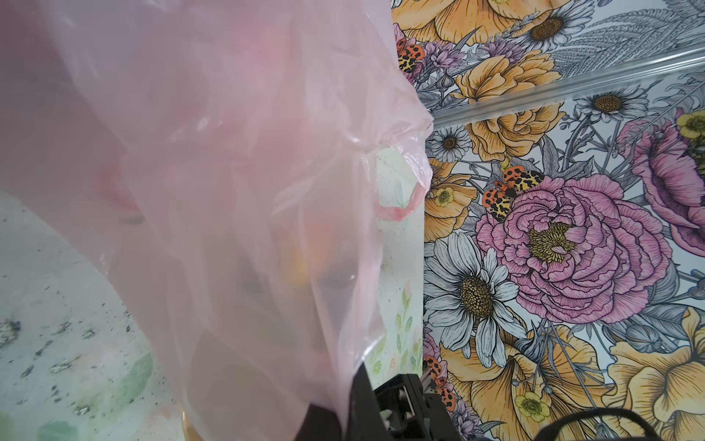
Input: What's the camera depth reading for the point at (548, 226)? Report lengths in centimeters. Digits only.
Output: 63.7
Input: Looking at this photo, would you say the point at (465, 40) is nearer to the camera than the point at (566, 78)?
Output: Yes
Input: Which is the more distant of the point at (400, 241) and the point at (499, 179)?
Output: point at (499, 179)
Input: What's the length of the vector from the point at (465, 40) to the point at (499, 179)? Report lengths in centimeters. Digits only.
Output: 36.6
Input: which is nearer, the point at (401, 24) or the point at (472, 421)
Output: point at (401, 24)
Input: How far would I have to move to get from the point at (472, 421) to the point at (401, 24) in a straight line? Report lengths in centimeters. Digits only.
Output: 93.5
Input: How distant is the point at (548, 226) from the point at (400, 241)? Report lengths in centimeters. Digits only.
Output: 39.3
